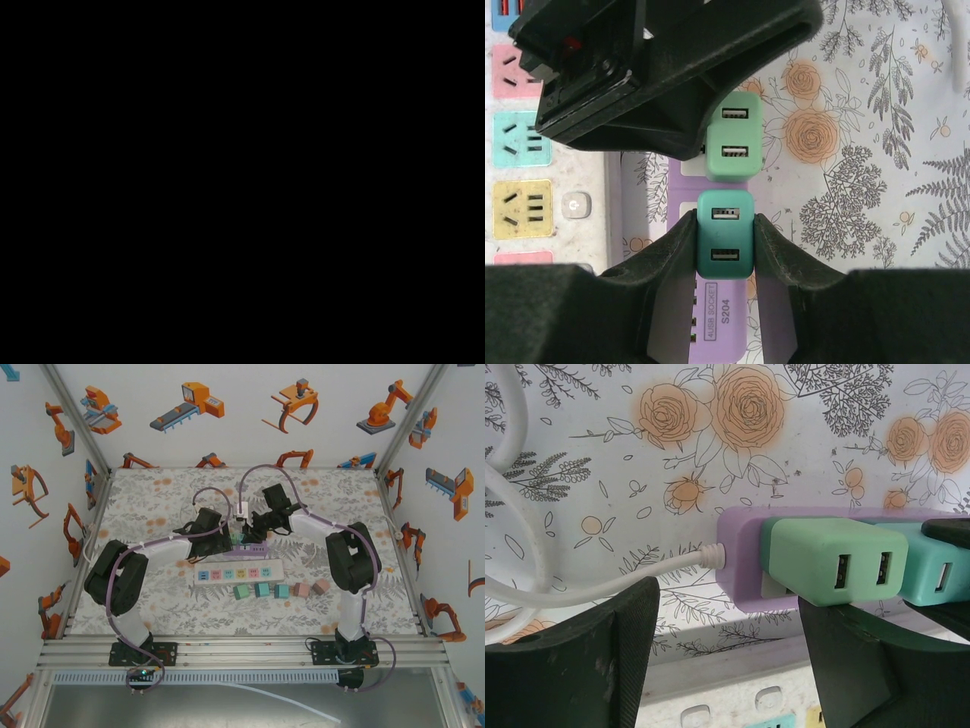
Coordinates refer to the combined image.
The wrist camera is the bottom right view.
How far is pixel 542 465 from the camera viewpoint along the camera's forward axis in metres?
0.132

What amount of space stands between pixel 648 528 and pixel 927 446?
185 mm

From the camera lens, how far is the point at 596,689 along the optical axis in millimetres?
81

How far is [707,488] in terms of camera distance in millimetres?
156

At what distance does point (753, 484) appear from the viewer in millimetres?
163

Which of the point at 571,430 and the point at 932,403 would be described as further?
the point at 932,403

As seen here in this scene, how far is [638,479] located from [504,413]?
0.195ft

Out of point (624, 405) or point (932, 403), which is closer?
point (624, 405)

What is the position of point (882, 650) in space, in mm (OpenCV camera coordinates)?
(35, 23, 66)

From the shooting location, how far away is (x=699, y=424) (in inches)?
5.79

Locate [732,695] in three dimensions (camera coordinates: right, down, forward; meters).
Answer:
(0.004, 0.080, 0.158)

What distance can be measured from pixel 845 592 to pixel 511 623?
0.153 metres

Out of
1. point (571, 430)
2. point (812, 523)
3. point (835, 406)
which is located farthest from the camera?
point (835, 406)

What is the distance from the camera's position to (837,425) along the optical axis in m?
0.169

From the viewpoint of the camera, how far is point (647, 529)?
15.3 cm

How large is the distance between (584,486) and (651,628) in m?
0.074

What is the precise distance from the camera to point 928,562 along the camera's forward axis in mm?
108

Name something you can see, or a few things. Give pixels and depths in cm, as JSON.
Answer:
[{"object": "lighter green plug", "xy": [835, 559], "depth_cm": 9.7}, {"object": "purple socket strip", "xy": [741, 563], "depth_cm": 13.4}, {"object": "darker teal plug", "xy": [933, 578], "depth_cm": 11.1}]
